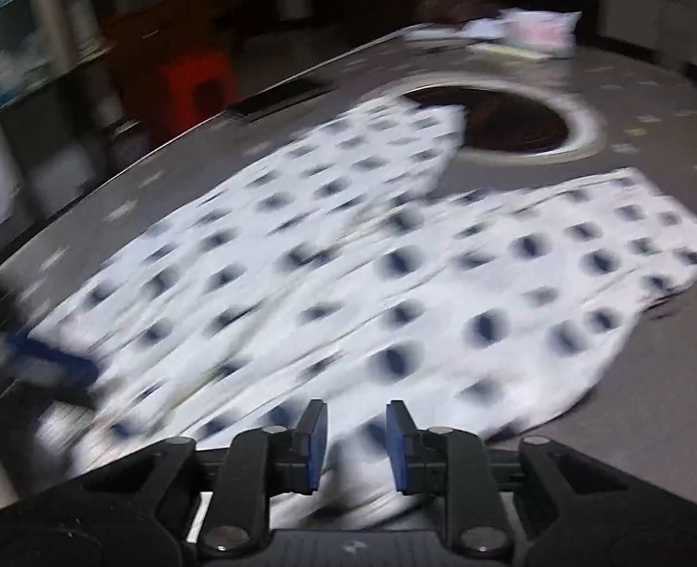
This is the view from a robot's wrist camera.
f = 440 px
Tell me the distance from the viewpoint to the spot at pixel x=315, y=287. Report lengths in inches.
roughly 10.9 inches
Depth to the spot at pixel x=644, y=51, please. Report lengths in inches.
roughly 127.3 inches
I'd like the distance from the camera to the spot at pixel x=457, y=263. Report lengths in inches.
roughly 11.2 inches
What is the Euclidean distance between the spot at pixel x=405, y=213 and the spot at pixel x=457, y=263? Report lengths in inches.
roughly 2.3 inches
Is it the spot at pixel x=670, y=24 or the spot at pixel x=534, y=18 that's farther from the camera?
the spot at pixel x=670, y=24
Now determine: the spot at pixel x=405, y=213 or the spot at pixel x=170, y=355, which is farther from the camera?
the spot at pixel x=405, y=213
